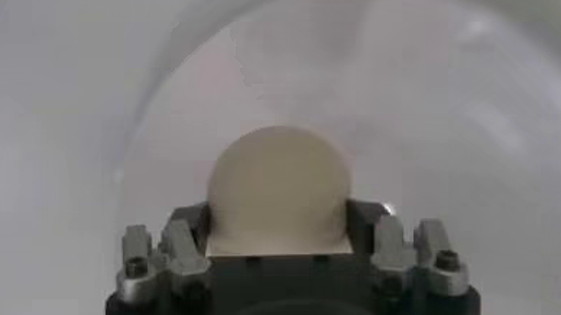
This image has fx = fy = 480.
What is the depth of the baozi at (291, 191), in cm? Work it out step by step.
Actual size ≈ 7.0 cm
Opposite edges: (207, 191), (350, 191)
Apparent size = 350 - 207 = 143 px
Distance from the camera = focal length × actual size / apparent size = 480 × 7.0 / 143 = 23.5 cm
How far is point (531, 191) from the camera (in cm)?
29.4
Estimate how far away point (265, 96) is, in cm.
29.9
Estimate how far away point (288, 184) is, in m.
0.23
